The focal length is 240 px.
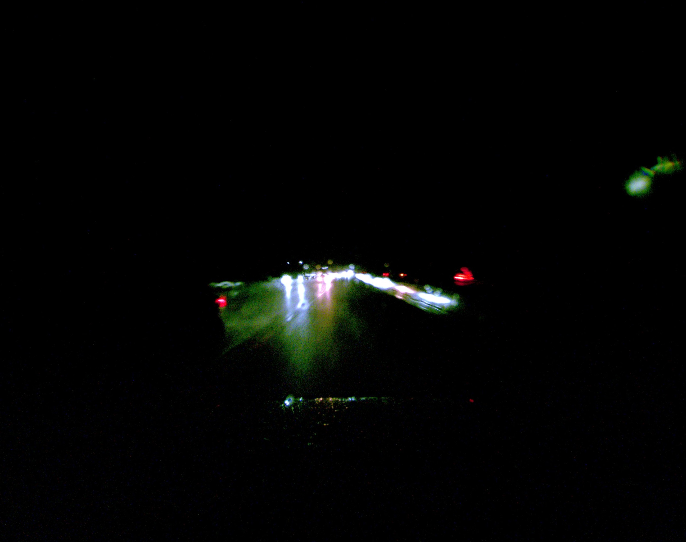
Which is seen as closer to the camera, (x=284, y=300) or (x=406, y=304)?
(x=406, y=304)

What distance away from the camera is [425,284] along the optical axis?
53.2ft

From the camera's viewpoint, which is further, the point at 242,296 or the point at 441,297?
the point at 242,296

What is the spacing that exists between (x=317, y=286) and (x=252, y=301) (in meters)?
13.3

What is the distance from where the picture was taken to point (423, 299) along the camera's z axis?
9.39 meters

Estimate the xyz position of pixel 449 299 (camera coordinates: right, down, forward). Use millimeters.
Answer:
(3137, 778, 7207)

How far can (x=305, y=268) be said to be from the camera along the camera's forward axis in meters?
37.6

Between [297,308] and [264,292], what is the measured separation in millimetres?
12878

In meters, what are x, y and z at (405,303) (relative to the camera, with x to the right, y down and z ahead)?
(3.01, 1.45, 11.89)

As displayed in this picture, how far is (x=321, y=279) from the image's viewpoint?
121 feet

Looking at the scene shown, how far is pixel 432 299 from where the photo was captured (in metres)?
8.59

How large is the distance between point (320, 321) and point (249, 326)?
2.25 metres

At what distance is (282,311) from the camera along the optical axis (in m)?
10.9

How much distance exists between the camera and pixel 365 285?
26.5m

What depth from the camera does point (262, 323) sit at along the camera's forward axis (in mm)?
8111

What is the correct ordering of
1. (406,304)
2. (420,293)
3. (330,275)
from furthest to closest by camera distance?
(330,275) > (406,304) > (420,293)

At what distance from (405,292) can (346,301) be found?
127 inches

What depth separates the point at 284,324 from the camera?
7.98 metres

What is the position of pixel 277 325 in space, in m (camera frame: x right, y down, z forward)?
(-2.17, 1.68, 7.80)

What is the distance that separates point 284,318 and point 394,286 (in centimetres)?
836

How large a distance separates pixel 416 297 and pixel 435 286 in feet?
15.0

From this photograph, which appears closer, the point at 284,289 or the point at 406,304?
the point at 406,304

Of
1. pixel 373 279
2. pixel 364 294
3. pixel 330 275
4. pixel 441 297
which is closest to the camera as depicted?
pixel 441 297
